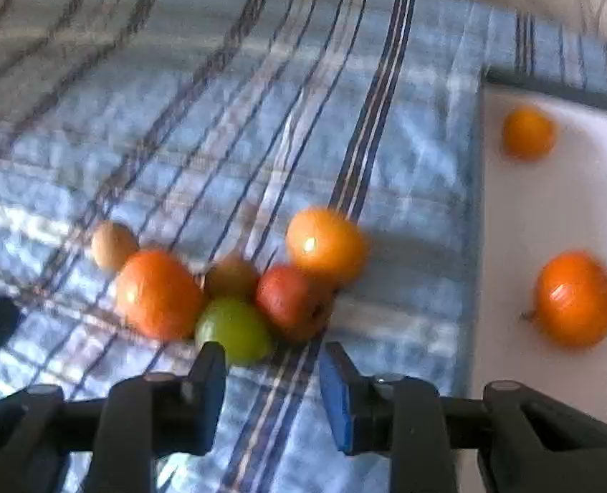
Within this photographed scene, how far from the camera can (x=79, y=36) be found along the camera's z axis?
439mm

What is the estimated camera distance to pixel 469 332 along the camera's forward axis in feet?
0.56

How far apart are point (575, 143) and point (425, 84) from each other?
0.12m

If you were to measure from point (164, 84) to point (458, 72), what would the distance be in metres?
0.22

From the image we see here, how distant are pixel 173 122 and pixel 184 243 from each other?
111 millimetres

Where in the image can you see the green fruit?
(232, 331)

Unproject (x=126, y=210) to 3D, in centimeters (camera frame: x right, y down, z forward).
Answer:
(-9.5, -1.9, 27.5)

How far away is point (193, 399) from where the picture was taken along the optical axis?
93mm

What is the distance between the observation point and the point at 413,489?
63mm

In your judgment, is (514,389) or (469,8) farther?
(469,8)

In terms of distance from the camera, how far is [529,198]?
27.8cm

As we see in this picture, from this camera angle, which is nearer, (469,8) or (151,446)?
(151,446)

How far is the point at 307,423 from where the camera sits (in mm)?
188

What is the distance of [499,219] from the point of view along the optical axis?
264 mm

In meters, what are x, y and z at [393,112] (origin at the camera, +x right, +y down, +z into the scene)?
(0.060, -0.088, 0.339)

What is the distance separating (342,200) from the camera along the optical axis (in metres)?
0.28

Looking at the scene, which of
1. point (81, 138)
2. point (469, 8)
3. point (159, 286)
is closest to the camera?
point (159, 286)

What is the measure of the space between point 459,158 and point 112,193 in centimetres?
20.2
